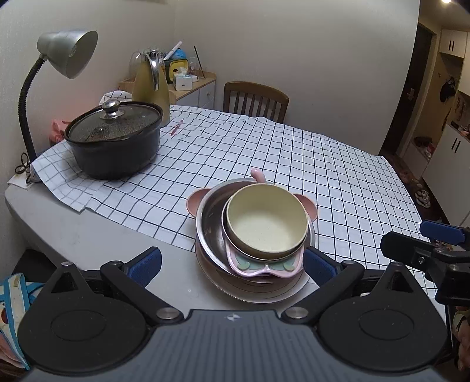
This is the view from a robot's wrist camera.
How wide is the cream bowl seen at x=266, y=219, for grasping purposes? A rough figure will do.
Approximately 11cm.

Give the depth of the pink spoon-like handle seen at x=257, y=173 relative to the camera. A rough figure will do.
Approximately 35cm.

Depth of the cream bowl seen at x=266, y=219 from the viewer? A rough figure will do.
Approximately 33cm.

